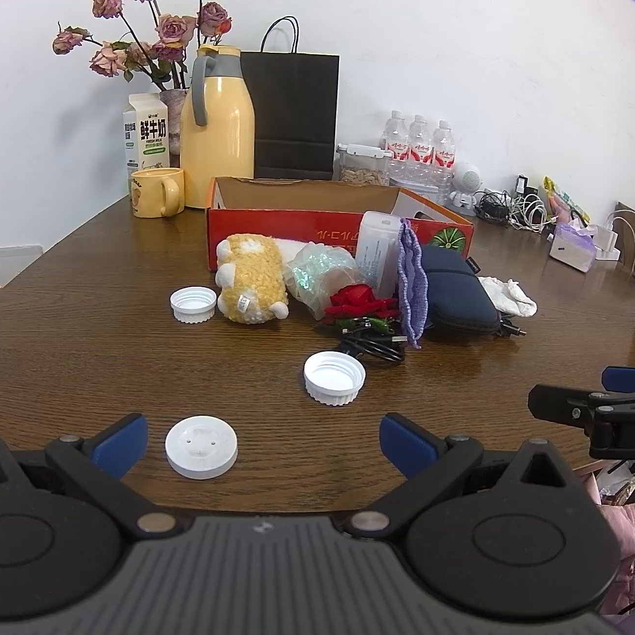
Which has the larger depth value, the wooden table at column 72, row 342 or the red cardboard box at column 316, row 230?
red cardboard box
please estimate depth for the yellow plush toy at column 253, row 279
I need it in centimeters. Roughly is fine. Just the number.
28
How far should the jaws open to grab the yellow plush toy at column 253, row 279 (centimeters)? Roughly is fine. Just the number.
6
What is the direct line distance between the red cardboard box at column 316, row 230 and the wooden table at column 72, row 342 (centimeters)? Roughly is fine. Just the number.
27
